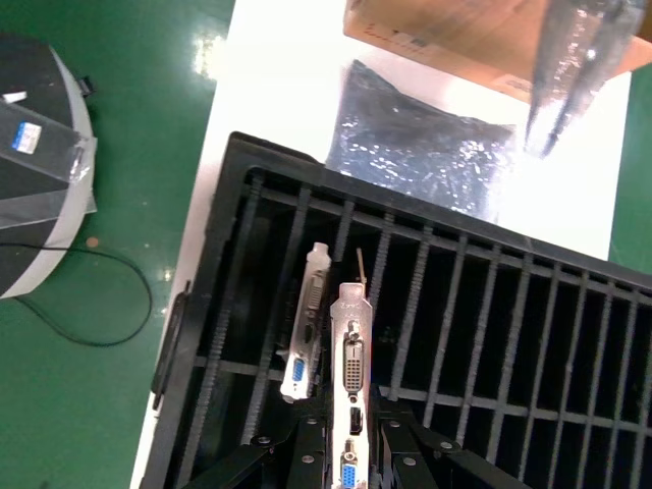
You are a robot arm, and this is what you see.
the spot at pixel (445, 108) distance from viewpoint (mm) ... 510
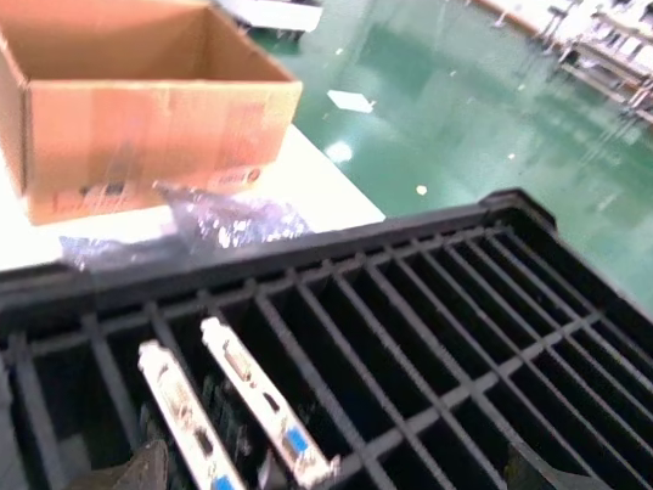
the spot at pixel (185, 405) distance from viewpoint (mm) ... 240
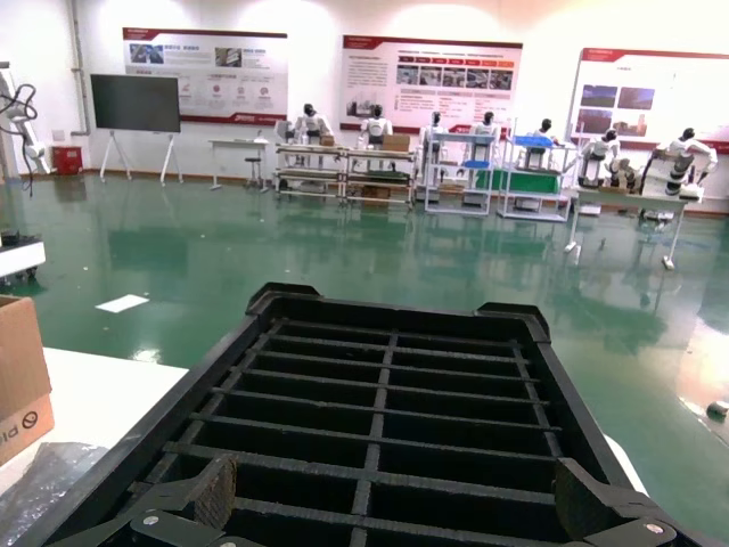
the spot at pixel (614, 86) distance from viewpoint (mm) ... 5445
